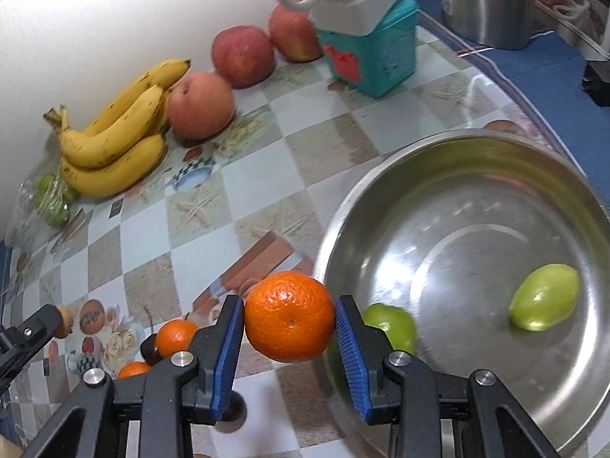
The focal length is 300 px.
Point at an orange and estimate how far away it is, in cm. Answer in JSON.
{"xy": [289, 308], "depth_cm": 11.1}
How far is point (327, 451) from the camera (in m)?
0.15
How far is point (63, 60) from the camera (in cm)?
27.9
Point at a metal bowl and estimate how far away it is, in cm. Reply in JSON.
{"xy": [439, 234], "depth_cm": 18.9}
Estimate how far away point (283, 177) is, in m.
0.25
